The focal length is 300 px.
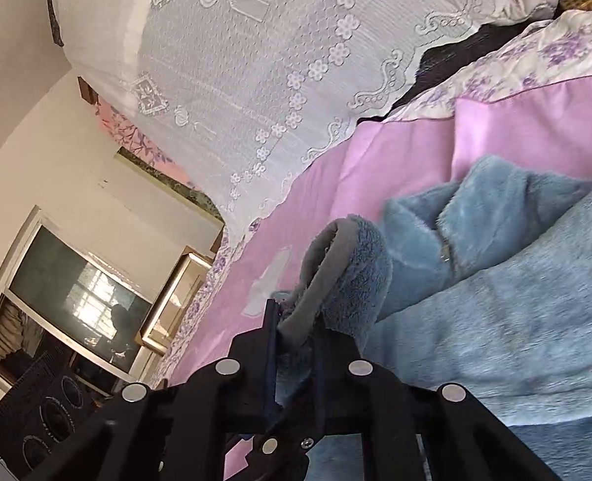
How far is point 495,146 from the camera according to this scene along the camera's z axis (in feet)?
0.810

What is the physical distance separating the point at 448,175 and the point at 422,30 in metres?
0.266

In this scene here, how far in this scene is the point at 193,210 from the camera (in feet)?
5.657

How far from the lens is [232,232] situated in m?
1.079

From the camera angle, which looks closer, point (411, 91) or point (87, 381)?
point (411, 91)

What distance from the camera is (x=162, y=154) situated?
4.763 feet

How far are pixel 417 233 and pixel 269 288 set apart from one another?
1.060 ft

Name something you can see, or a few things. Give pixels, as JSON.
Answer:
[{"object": "window", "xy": [80, 296]}]

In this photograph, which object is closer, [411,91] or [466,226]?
[466,226]

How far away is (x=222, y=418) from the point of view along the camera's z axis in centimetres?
6.3

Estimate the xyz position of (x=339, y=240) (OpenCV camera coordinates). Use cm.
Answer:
(1.6, 0.0, 11.4)

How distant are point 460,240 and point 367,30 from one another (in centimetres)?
39.2

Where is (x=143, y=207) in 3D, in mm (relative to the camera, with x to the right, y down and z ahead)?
(-883, -184, 1603)

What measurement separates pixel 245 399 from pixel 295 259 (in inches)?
17.79

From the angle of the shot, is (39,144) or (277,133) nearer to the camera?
(277,133)

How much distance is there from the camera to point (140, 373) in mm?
1548

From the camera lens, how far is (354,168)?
0.465 meters

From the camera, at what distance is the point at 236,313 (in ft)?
2.079
